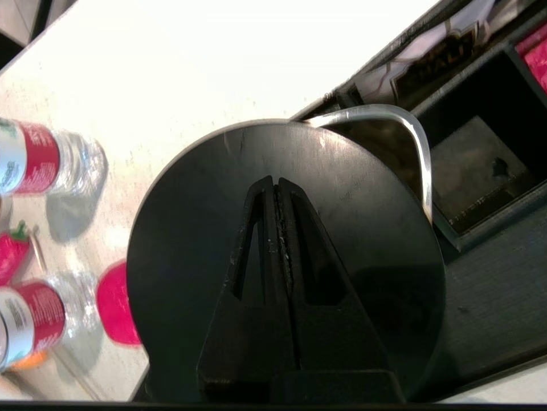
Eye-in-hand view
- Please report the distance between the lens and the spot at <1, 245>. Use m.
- 0.381 m.
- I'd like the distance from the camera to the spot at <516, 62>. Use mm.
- 208 mm.
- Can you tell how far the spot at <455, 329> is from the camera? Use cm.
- 30.7 cm.
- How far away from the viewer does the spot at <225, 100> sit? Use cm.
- 33.6 cm.
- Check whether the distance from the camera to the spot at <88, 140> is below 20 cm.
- No.
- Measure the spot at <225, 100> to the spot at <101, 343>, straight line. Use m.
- 0.301 m.
